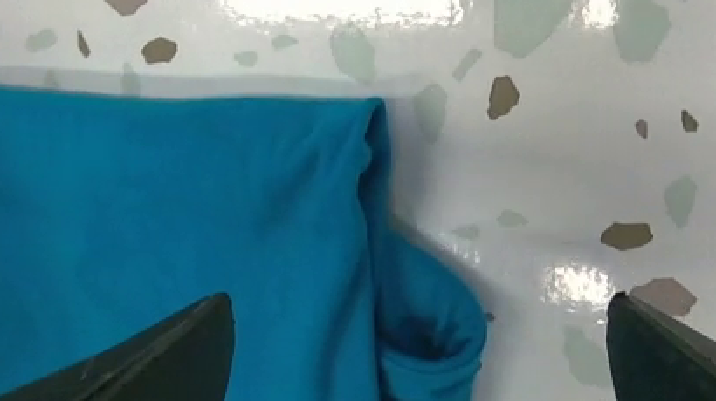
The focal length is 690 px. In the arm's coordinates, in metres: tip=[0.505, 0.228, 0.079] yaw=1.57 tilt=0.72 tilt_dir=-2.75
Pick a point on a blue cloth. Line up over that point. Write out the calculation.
Blue cloth: pixel (63, 220)
Where the gripper would land: (486, 243)
Offset right in the image: about -0.138 m
Offset up in the image: about 0.003 m
Image right, in the arm's axes = (cos(yaw), sin(yaw)) = (cos(1.57), sin(1.57)) = (0.001, 1.000)
Image up, in the arm's axes = (-sin(yaw), cos(yaw)) = (-1.000, 0.001)
Move = offset right * image right + offset up * image up = -0.138 * (0.001, 1.000) + 0.003 * (-1.000, 0.001) = (-0.003, -0.138) m
Goal = tip + move = (0.505, 0.228) + (-0.003, -0.138) = (0.502, 0.090) m
Length of the move = sqrt((-0.003)^2 + (-0.138)^2) = 0.138 m
Already lined up (within 0.02 m)? 0.138 >= 0.02, so no
